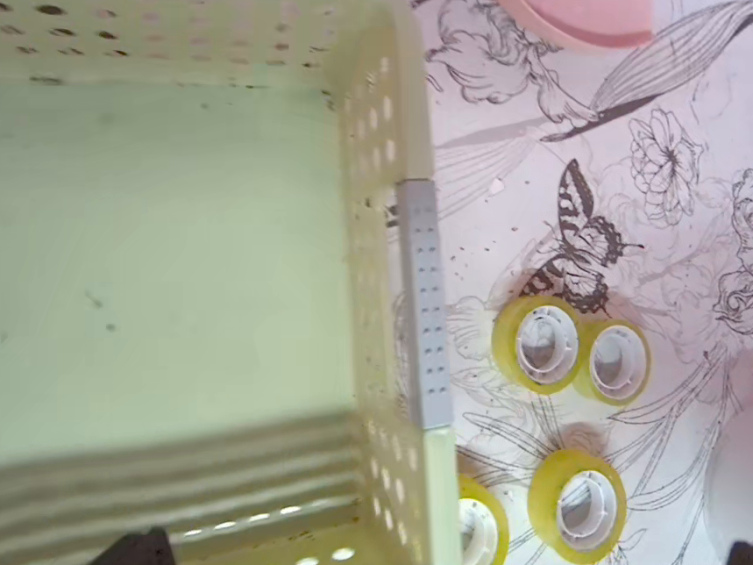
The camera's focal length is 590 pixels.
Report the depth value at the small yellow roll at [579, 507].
Around 31.0cm.
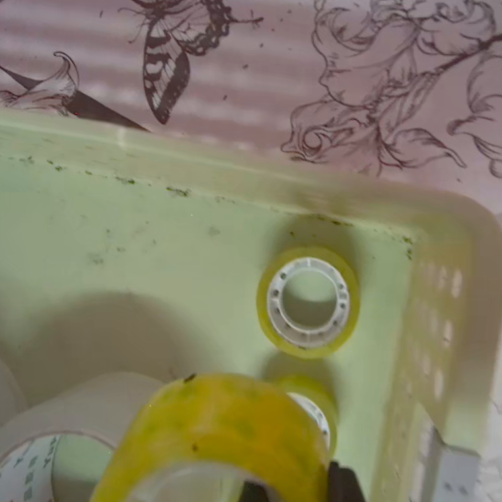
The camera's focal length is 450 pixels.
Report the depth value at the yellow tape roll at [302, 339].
Around 19.7cm.
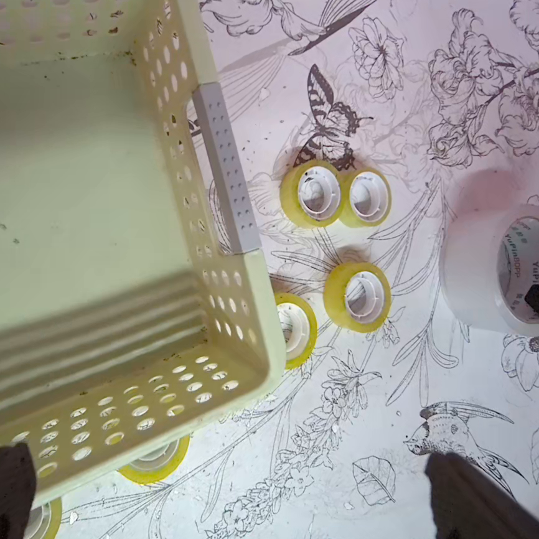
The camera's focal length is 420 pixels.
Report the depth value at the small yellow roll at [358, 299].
Around 32.6cm.
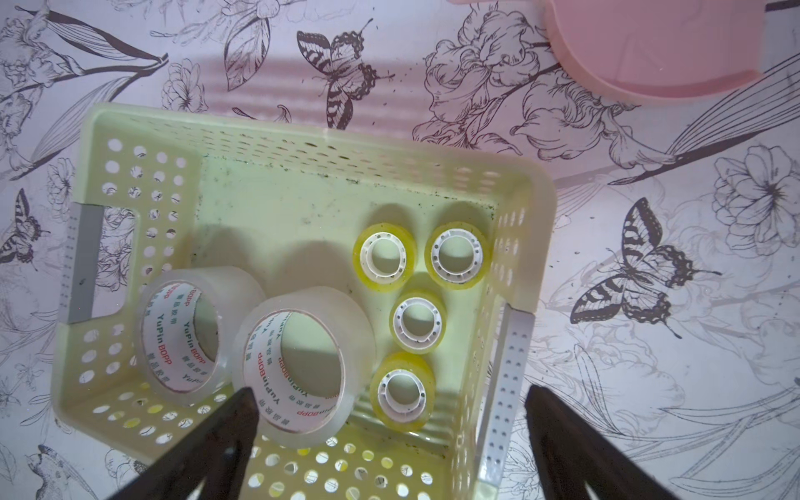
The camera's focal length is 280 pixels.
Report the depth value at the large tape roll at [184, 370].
Around 24.0cm.
